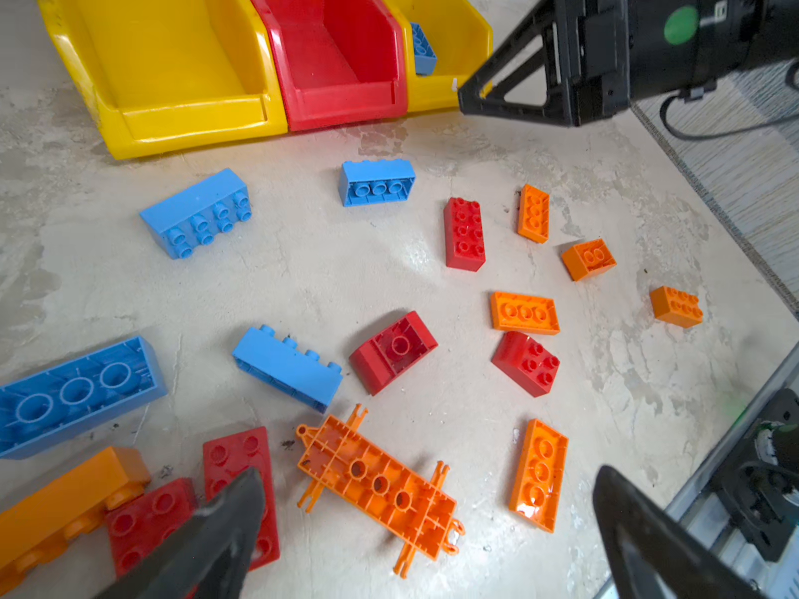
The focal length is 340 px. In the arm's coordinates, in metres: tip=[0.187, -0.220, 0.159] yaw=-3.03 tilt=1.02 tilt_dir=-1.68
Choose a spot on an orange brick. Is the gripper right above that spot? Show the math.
Orange brick: at (534, 502)
Going straight down, the gripper lands at: (358, 487)
Offset right in the picture ≈ 0.128 m
Offset up in the picture ≈ -0.008 m
Picture right, in the arm's axes = (cos(yaw), sin(yaw)) = (cos(-3.03), sin(-3.03)) = (-0.994, -0.111)
Picture up, in the arm's axes = (-sin(yaw), cos(yaw)) = (0.111, -0.994)
Move = offset right × picture right + offset up × picture up = 0.128 × (-0.994, -0.111) + (-0.008) × (0.111, -0.994) = (-0.128, -0.006) m
Goal = tip + move = (0.187, -0.220) + (-0.128, -0.006) = (0.059, -0.226) m
Length of the move = √((-0.128)² + (-0.006)²) = 0.128 m
Lined up (within 0.02 m)? 0.128 ≥ 0.02, so no
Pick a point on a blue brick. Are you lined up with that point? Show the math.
Blue brick: at (52, 406)
Going straight down, the gripper lands at: (358, 487)
Offset right in the picture ≈ -0.154 m
Offset up in the picture ≈ 0.032 m
Picture right, in the arm's axes = (cos(yaw), sin(yaw)) = (cos(-3.03), sin(-3.03)) = (-0.994, -0.111)
Picture up, in the arm's axes = (-sin(yaw), cos(yaw)) = (0.111, -0.994)
Move = offset right × picture right + offset up × picture up = -0.154 × (-0.994, -0.111) + 0.032 × (0.111, -0.994) = (0.157, -0.015) m
Goal = tip + move = (0.187, -0.220) + (0.157, -0.015) = (0.344, -0.235) m
Length of the move = √(0.157² + (-0.015)²) = 0.158 m
Lined up (within 0.02 m)? 0.158 ≥ 0.02, so no
